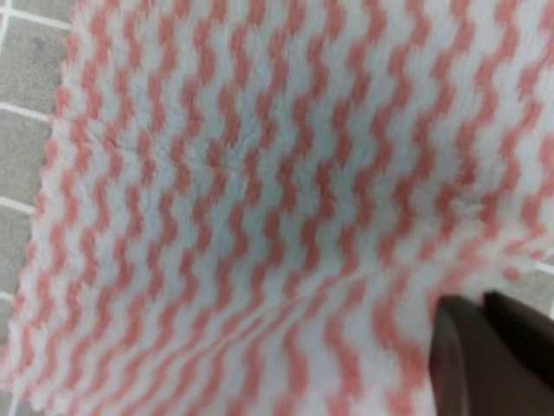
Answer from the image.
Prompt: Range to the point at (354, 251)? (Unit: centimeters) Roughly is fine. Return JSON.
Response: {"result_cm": 17}

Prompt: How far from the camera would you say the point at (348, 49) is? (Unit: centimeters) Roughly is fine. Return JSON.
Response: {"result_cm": 18}

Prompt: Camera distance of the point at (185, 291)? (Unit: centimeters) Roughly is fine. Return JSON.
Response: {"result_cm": 18}

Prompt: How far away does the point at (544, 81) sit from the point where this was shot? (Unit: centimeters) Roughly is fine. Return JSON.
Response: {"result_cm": 17}

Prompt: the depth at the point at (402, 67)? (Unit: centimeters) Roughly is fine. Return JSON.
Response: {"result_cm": 18}

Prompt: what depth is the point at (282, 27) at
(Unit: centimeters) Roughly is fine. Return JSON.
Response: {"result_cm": 19}

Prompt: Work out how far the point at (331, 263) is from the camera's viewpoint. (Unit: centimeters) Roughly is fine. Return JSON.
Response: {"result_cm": 17}

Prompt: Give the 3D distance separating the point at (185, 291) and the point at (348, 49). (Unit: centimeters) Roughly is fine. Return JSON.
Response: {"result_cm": 10}

